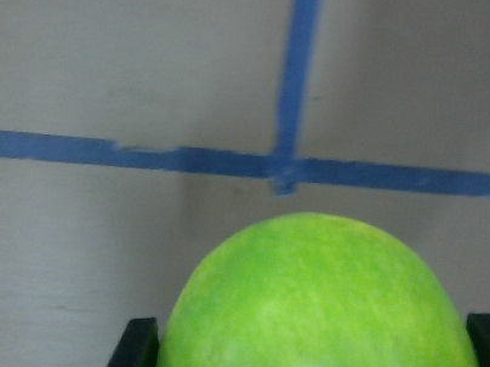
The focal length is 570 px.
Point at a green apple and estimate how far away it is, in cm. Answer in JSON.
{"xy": [312, 317], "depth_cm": 13.5}
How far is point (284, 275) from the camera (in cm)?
14.3
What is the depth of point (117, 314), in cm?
23.5
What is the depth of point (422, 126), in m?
0.222
